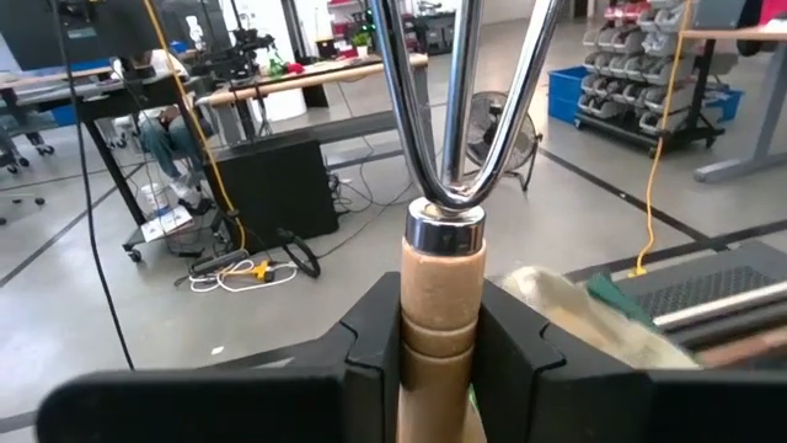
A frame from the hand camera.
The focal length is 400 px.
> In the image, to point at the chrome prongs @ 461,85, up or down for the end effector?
up
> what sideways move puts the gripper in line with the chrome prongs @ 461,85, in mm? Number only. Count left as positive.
-2
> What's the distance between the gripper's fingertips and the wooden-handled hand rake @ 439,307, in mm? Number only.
30
